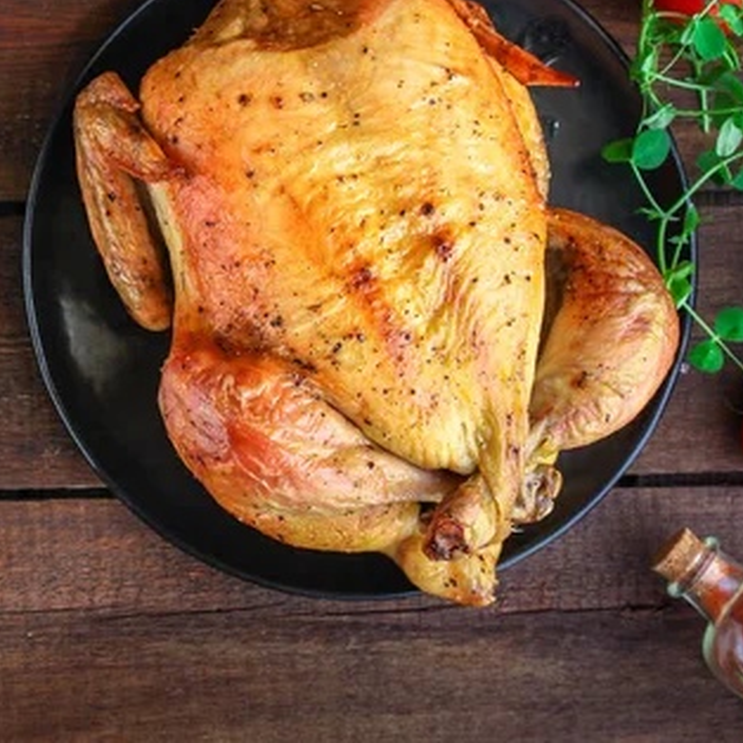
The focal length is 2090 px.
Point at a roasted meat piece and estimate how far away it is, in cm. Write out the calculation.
Position in the image: (367, 273)
Edges: (207, 22), (524, 519)
Span in pixels = √((524 - 207)² + (519 - 22)²) = 589 px
Actual span ≈ 20.5 cm
Distance = focal length · actual span / span in pixels = 2090 · 20.5 / 589 = 72.7 cm
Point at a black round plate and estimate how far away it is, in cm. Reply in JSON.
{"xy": [133, 356], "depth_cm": 81.4}
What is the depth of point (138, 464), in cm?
81.7
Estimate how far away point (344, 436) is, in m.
0.733
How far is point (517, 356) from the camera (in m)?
0.730
